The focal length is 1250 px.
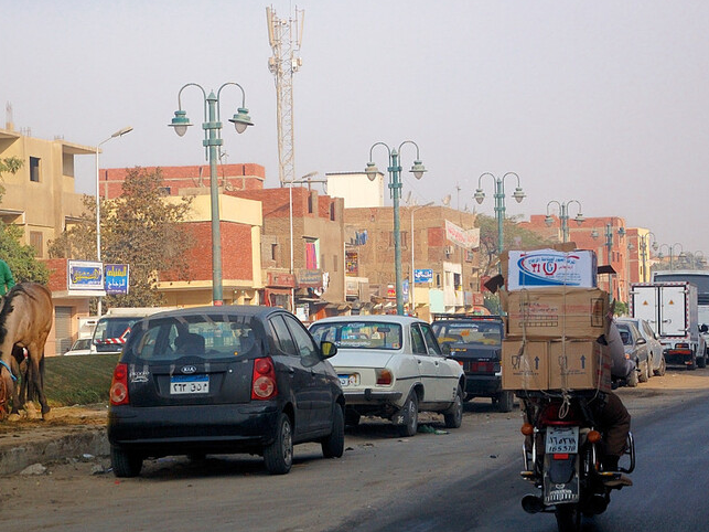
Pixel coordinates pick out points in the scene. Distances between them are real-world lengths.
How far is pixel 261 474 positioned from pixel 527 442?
14.5ft

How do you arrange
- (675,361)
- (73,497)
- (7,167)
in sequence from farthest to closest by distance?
(7,167) > (675,361) > (73,497)

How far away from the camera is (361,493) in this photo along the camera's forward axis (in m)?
10.9

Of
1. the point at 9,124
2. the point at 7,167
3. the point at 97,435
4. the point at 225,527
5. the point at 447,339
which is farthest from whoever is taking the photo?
the point at 9,124

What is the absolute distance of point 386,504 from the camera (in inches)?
401

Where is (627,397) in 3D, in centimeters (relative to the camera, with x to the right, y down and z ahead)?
(568, 274, 2605)

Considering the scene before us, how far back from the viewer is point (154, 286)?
6474 centimetres

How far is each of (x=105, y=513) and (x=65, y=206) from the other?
57.4 meters

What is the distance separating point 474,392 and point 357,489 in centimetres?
1030

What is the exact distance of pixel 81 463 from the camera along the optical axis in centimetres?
1393

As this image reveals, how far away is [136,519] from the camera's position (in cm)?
979

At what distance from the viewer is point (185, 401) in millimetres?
12021

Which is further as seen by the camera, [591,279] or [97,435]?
[97,435]

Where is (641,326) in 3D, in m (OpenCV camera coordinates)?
(8.01, 1.68, 35.00)

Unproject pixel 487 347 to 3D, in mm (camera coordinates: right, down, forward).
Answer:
(2277, 1383, 21402)

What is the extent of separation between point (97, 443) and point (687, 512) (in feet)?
25.0

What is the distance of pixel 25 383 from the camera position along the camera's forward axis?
16.2 metres

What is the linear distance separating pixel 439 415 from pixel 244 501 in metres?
11.0

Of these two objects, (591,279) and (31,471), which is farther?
(31,471)

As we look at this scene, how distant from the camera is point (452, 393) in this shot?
18.4 meters

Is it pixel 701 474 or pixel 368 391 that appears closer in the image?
pixel 701 474

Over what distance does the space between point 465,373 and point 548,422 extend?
12.4 m

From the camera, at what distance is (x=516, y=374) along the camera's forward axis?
8819mm
